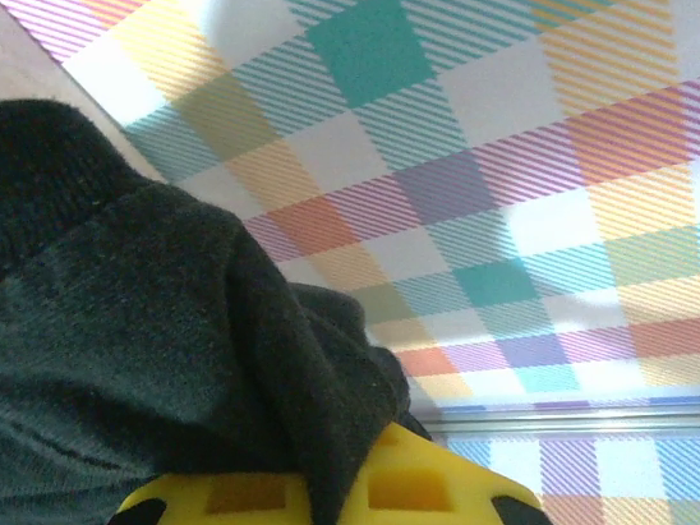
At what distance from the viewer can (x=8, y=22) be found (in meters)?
0.455

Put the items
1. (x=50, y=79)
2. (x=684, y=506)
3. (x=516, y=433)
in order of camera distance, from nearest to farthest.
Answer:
(x=50, y=79) → (x=684, y=506) → (x=516, y=433)

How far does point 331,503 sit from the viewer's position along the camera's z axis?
0.199 ft

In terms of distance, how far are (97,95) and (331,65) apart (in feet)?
0.866

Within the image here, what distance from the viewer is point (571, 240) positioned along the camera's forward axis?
1.894 feet

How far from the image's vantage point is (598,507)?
81.0cm

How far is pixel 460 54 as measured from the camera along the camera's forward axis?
0.430 m

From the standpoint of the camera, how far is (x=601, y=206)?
20.95 inches

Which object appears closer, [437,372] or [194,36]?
[194,36]

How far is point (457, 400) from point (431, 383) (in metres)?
0.075

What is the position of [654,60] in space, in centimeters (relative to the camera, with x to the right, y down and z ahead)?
(24.4, -16.2, 40.9)

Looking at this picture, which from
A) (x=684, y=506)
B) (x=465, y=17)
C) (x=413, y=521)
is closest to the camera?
(x=413, y=521)

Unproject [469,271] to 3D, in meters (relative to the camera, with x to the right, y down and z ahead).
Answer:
(0.152, 0.011, 0.651)

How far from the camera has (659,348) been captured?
0.707 meters

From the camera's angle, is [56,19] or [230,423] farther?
[56,19]

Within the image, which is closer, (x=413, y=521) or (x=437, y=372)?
(x=413, y=521)

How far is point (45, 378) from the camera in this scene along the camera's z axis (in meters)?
0.065

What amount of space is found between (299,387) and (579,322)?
704 mm

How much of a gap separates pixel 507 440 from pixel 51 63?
916 mm

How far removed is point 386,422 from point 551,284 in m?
0.618

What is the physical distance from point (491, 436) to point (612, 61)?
0.730 meters

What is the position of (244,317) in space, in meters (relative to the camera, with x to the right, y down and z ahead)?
(-0.015, 0.008, 0.070)

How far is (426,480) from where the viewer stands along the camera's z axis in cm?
7.1
